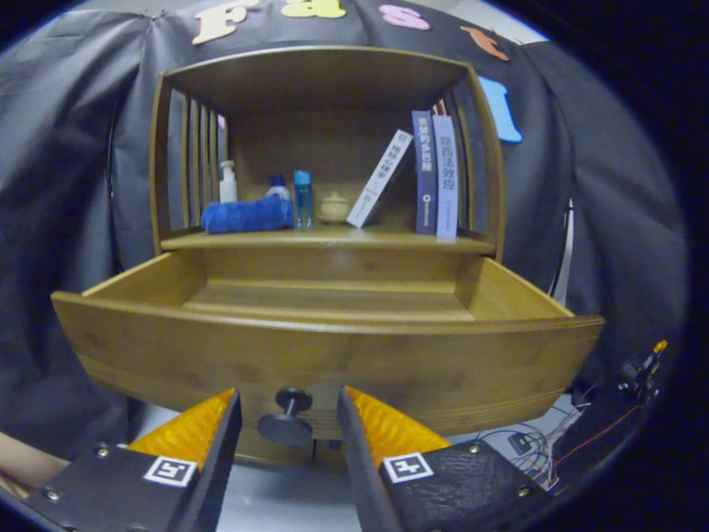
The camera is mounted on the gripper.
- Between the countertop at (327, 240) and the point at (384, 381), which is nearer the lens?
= point at (384, 381)
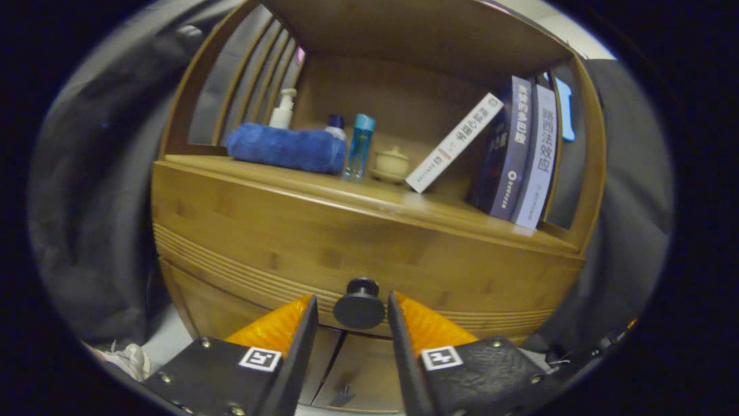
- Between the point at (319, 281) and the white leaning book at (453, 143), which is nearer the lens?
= point at (319, 281)
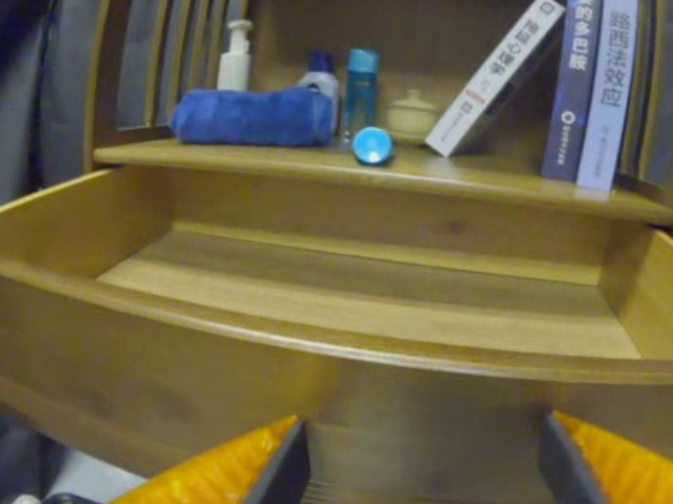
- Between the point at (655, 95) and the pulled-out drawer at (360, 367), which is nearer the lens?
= pulled-out drawer at (360, 367)
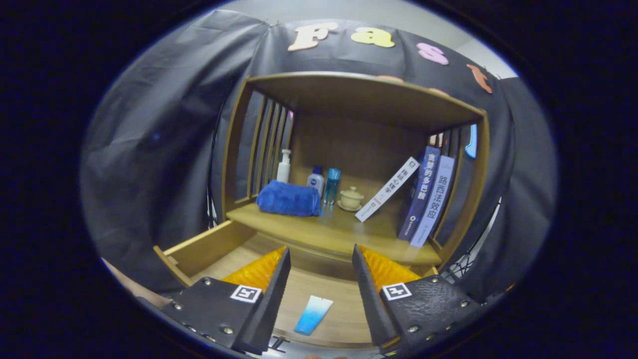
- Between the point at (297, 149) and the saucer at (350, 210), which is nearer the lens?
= saucer at (350, 210)
